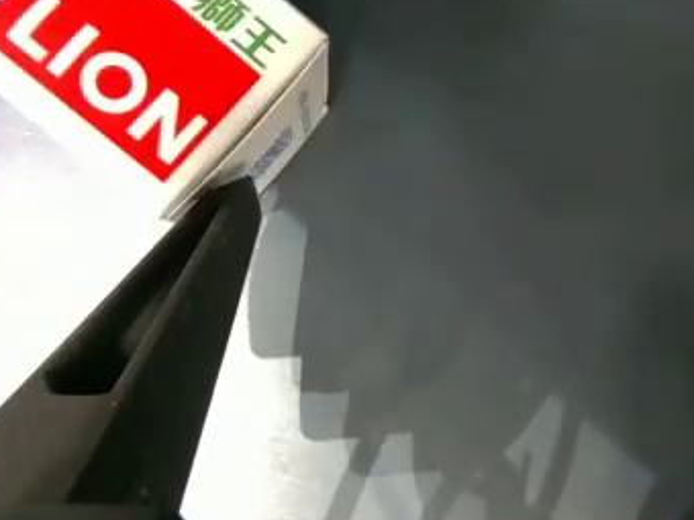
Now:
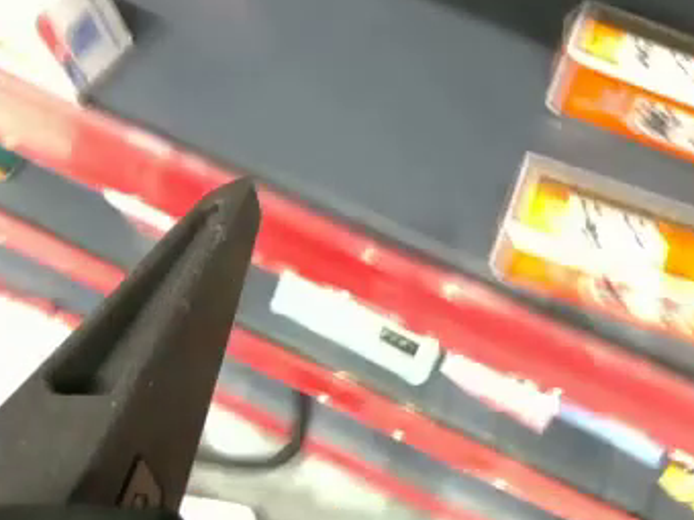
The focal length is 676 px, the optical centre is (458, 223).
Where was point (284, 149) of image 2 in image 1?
out of view
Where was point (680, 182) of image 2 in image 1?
out of view
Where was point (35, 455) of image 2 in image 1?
on the gripper
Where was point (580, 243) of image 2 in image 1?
out of view
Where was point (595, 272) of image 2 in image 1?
out of view
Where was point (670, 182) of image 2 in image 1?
out of view
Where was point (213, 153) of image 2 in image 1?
out of view
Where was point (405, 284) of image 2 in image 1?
out of view
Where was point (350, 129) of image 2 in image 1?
out of view
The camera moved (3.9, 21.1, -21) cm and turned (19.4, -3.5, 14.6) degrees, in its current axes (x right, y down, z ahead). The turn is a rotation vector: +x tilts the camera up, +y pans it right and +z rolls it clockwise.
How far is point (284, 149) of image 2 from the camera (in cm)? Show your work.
Match in image 1: out of view, so can't triangulate
Estimated depth ≈ 31.1 cm
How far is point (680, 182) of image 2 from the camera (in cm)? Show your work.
Match in image 1: out of view, so can't triangulate
Estimated depth ≈ 32.3 cm
